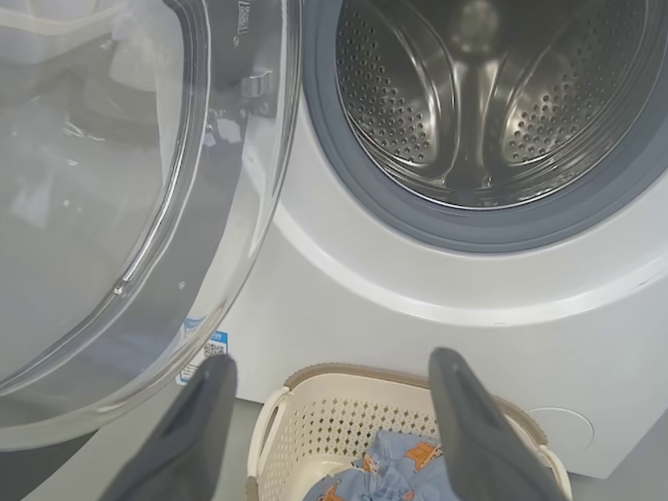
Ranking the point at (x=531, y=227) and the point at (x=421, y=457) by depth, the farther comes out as the point at (x=421, y=457).
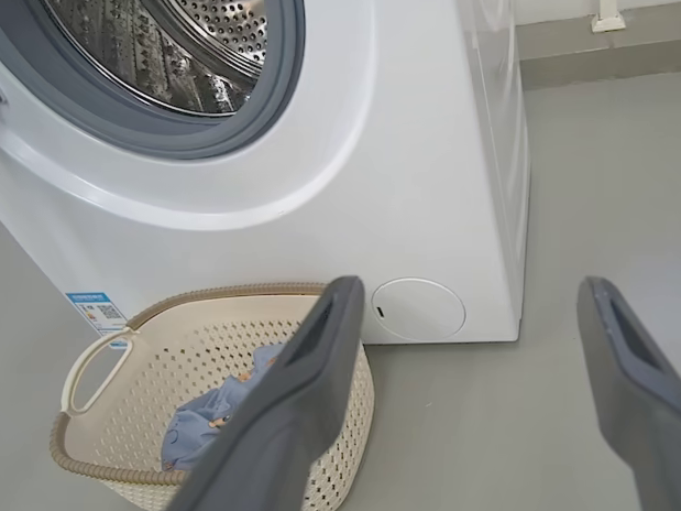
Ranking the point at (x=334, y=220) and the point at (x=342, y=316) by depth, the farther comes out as the point at (x=334, y=220).
